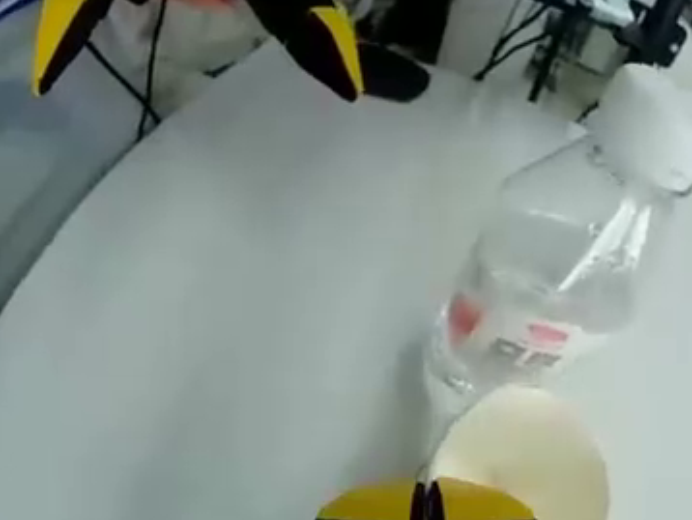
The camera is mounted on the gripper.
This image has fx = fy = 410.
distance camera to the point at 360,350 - 21.5 cm
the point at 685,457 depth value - 17.2 cm
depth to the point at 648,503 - 15.7 cm
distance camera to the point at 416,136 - 33.2 cm
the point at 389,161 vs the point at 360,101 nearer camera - the point at 389,161
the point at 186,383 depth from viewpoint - 19.8 cm
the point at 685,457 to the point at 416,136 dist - 32.3 cm
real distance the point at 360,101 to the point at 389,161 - 8.9 cm
